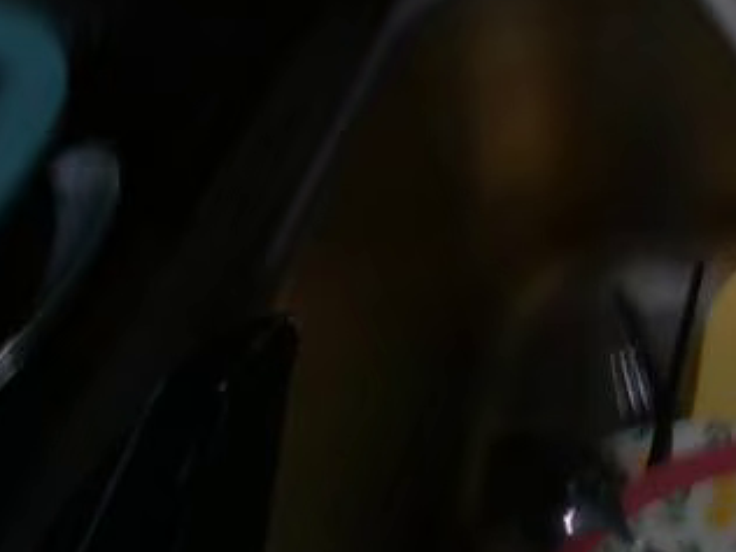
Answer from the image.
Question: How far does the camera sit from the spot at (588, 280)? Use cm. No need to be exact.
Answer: 45 cm.

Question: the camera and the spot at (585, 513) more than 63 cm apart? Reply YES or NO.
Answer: NO.

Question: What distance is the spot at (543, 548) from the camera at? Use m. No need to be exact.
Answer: 0.37 m.

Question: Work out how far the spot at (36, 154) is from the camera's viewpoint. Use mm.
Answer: 208 mm.

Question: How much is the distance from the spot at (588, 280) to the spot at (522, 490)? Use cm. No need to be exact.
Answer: 11 cm.

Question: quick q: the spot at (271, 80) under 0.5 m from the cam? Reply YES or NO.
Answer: YES.

